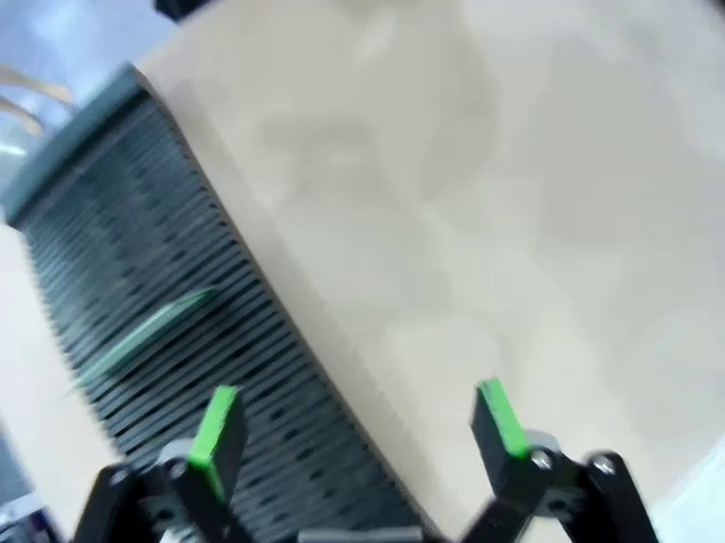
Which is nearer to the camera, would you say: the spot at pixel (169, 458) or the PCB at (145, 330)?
the spot at pixel (169, 458)
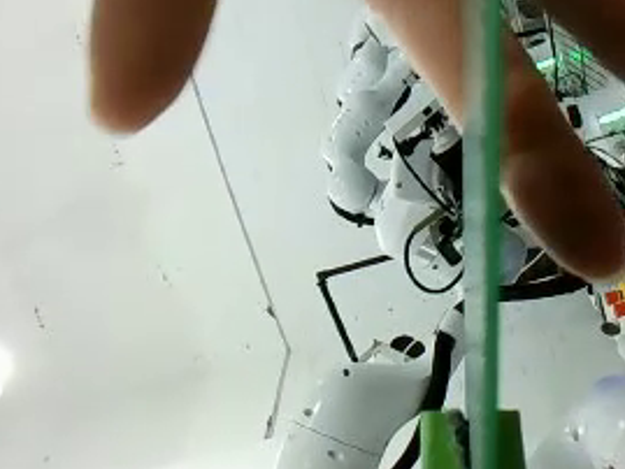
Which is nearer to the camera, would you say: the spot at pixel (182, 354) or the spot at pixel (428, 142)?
the spot at pixel (428, 142)
